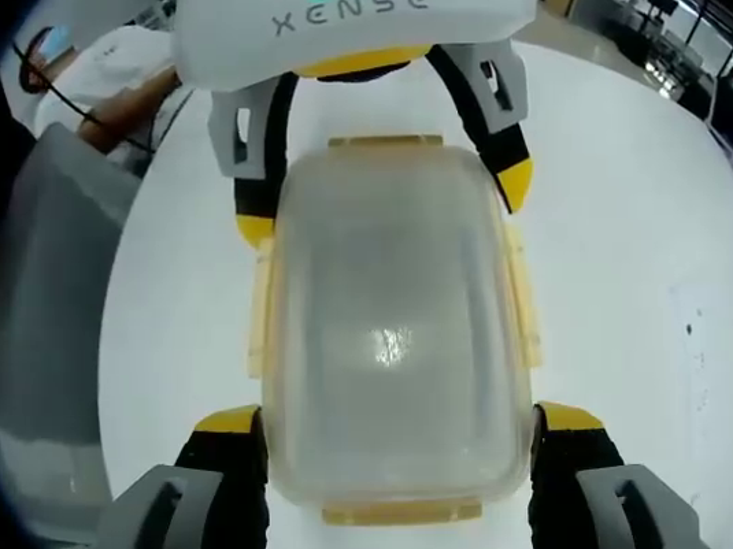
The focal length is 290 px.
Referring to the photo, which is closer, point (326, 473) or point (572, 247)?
point (326, 473)

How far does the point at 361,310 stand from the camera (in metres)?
0.127

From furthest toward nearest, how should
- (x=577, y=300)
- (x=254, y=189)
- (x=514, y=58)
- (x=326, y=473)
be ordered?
1. (x=577, y=300)
2. (x=254, y=189)
3. (x=326, y=473)
4. (x=514, y=58)

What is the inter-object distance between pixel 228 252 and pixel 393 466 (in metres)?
0.190

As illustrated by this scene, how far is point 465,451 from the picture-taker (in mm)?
97

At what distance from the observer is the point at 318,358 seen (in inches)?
4.73

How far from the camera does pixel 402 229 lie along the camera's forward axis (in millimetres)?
136

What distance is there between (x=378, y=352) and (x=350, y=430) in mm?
36

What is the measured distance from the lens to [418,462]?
3.87 inches

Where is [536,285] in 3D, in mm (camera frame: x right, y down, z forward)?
(120, 8, 181)

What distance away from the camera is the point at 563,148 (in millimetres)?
226

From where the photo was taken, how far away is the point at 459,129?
0.784ft

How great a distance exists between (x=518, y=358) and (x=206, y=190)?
28.0 cm

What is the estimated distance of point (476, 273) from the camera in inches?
4.97

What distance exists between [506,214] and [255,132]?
0.602 feet

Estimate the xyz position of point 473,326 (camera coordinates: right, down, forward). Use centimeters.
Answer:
(4.6, 2.3, 11.8)

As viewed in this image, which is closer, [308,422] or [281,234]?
[308,422]

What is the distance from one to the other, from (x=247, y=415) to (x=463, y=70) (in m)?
0.154

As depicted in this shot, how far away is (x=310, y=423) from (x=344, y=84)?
0.327 m

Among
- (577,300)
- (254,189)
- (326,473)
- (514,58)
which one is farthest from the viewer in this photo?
(577,300)

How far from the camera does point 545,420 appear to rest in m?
0.082

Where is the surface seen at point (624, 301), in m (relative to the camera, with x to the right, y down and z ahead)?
(0.209, 0.024, 0.167)

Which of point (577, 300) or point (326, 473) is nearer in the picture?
point (326, 473)
